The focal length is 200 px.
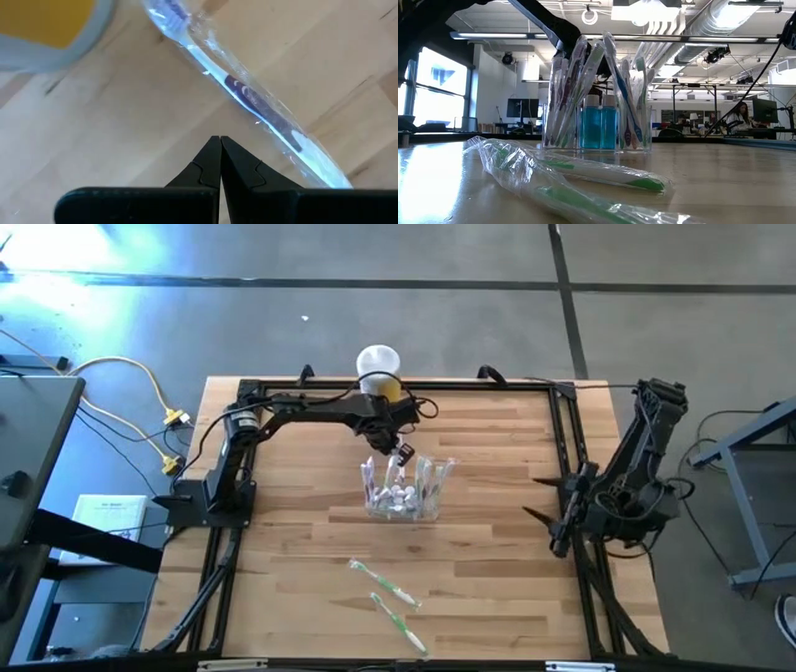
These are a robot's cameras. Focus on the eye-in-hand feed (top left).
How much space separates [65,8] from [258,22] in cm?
9.7

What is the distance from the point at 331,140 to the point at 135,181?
12.8 cm

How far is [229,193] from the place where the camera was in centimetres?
8.4

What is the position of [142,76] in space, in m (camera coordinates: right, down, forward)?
(-0.035, -0.022, 0.121)

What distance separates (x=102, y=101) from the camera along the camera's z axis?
124 mm

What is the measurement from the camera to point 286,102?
122 mm

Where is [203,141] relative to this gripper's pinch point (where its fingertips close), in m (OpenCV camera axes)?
(-0.008, -0.002, 0.017)

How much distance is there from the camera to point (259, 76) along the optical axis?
119 millimetres

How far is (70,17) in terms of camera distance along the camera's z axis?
3.68 inches

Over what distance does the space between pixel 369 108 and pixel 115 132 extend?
0.517 ft

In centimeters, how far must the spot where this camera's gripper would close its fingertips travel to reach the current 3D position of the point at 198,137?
2.0

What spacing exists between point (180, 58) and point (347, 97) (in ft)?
0.339

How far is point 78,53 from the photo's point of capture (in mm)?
118

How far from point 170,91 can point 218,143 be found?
0.047 meters

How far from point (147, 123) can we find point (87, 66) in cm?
4.9

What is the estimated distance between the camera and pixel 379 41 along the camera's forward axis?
11.6 cm

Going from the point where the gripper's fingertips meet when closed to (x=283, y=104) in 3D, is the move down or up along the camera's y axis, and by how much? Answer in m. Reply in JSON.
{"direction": "up", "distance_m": 0.025}

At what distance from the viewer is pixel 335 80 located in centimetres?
11.9

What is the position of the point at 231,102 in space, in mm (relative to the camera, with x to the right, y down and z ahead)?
(19, -7, 122)

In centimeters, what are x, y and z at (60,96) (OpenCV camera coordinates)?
(-8.6, -1.1, 12.3)

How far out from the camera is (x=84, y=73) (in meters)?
0.121

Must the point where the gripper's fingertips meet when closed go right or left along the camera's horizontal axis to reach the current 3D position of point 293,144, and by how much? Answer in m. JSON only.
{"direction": "right", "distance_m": 0.048}
